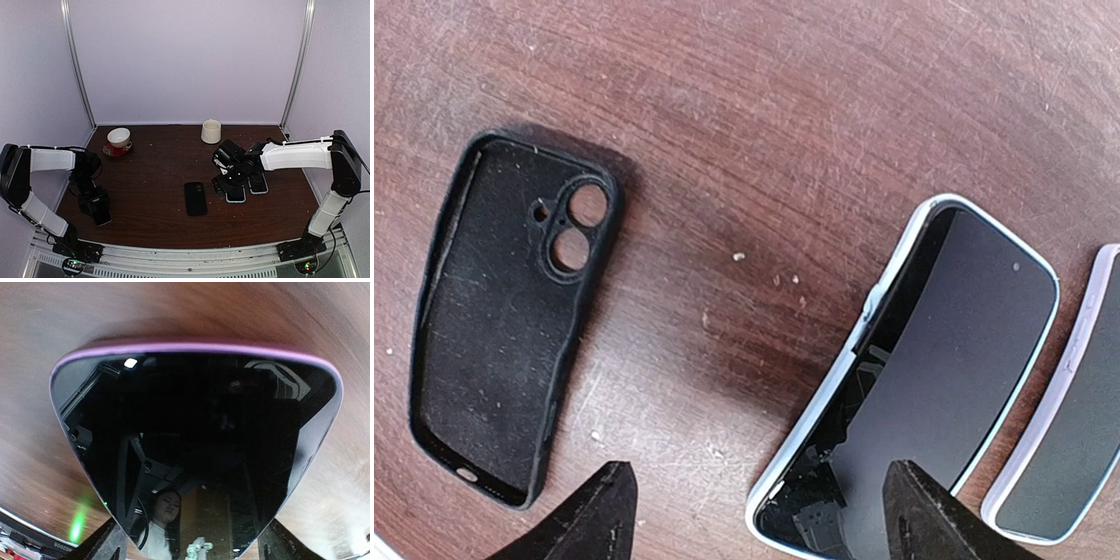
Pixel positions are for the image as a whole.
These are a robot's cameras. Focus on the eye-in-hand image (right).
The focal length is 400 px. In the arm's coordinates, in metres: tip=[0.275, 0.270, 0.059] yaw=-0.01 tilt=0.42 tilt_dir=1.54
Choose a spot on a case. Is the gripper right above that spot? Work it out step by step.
Case: at (502, 340)
Where the gripper would land: (757, 425)
Gap right in the picture ≈ -0.101 m
Gap up in the picture ≈ 0.032 m
Picture right, in the arm's axes = (cos(yaw), sin(yaw)) = (cos(-0.01), sin(-0.01)) = (1.000, -0.010)
Picture up, in the arm's axes = (-sin(yaw), cos(yaw)) = (0.010, 1.000)
Move = gap right · picture right + gap up · picture up = -0.101 · (1.000, -0.010) + 0.032 · (0.010, 1.000) = (-0.101, 0.033) m
Target = tip + move = (0.275, 0.270) + (-0.101, 0.033) = (0.174, 0.303) m
Distance to move = √((-0.101)² + 0.033²) = 0.106 m
Lined up (within 0.02 m)? 0.106 ≥ 0.02, so no
